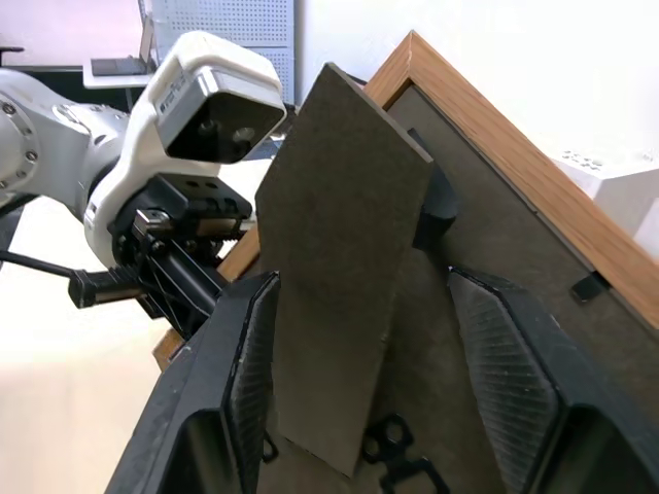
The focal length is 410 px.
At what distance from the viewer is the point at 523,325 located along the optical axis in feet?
0.233

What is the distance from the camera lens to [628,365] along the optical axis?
0.091 metres

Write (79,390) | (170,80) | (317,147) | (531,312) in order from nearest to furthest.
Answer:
1. (531,312)
2. (317,147)
3. (170,80)
4. (79,390)

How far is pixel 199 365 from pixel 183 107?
113 millimetres

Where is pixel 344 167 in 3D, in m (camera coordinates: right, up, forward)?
(0.005, 0.019, 0.099)

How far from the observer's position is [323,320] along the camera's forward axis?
0.379ft

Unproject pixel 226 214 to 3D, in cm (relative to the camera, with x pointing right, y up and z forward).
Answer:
(-4.3, 1.4, 17.9)

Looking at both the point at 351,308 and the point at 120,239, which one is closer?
the point at 351,308

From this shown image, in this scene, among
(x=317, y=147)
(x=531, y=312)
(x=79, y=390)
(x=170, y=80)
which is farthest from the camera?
(x=79, y=390)

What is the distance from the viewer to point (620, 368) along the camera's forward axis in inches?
3.60

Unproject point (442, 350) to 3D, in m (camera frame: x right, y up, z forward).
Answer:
(0.032, -0.029, 0.113)

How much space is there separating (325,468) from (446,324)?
74mm

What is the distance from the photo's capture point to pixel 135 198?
0.568ft

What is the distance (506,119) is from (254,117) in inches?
3.81

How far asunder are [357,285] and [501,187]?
0.148 feet

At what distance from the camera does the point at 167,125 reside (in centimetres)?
15.6

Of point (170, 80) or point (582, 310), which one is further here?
point (170, 80)

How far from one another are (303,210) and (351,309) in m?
0.029

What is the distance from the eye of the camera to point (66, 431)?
290mm

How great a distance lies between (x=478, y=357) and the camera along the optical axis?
8.7cm

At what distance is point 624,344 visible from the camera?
91 mm

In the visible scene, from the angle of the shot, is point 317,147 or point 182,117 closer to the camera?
point 317,147

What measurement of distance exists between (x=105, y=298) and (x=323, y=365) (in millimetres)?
94
